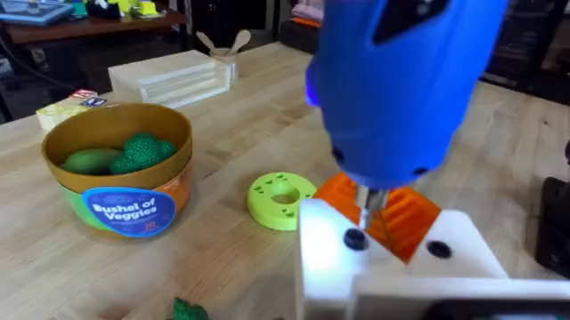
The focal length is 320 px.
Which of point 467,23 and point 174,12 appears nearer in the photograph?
point 467,23

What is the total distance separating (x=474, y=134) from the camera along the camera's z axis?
0.61 meters

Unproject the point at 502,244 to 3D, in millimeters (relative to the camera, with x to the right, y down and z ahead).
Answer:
(265, 97, 390)

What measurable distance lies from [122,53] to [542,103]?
10.388 ft

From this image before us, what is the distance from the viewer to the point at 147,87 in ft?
1.85

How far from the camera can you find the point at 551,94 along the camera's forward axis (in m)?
1.39

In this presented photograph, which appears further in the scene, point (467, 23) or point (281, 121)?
point (281, 121)

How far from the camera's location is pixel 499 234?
0.40 metres

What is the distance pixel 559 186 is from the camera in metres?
0.48

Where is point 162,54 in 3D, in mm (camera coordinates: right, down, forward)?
(-1136, -1030, 3067)

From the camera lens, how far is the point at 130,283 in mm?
309

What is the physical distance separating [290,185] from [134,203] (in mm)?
187

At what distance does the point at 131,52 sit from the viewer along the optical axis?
119.20 inches

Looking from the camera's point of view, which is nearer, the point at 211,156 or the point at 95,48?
the point at 211,156

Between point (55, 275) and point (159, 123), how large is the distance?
0.626ft

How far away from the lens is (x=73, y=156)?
1.088 ft

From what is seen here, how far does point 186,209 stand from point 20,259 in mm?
165

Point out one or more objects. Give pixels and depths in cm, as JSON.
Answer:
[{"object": "bucket", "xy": [121, 169], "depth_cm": 30.1}]
